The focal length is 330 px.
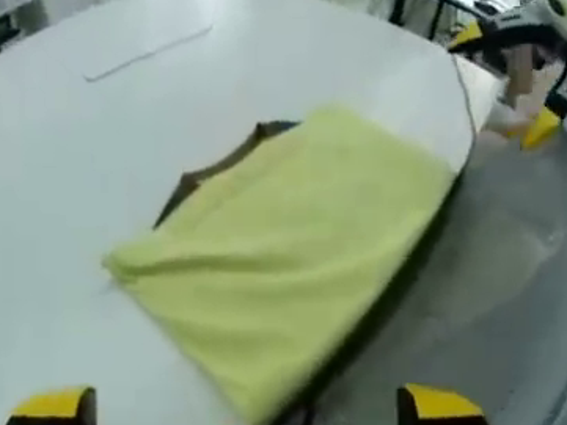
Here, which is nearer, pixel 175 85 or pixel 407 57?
pixel 175 85

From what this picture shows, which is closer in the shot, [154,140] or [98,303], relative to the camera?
[98,303]

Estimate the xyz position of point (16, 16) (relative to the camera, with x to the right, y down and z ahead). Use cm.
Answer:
(-217.1, -181.3, 178.2)

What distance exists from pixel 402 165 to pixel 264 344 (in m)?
0.279

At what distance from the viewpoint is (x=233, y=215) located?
0.326 meters

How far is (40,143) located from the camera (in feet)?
1.267

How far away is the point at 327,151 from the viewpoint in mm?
400

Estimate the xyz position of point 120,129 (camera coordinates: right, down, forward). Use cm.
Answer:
(-21.7, -11.9, 40.5)

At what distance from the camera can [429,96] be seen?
0.534 meters

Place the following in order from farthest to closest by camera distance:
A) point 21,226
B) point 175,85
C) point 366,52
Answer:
point 366,52 → point 175,85 → point 21,226

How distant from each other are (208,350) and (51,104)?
1.647ft

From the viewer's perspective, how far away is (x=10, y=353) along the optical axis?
208 mm

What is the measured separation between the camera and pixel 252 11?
73.9cm

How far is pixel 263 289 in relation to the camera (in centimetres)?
28.0

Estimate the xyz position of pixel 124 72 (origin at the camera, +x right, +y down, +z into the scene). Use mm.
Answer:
(-273, -259, 511)

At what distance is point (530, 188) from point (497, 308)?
0.252m

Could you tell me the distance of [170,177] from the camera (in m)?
0.353

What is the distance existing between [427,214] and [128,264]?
31.8cm

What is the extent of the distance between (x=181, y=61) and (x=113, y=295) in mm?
442

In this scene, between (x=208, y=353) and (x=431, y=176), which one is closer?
(x=208, y=353)

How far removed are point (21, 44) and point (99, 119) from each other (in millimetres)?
702

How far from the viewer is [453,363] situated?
252 millimetres

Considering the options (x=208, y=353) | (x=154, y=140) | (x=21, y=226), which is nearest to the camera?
(x=208, y=353)
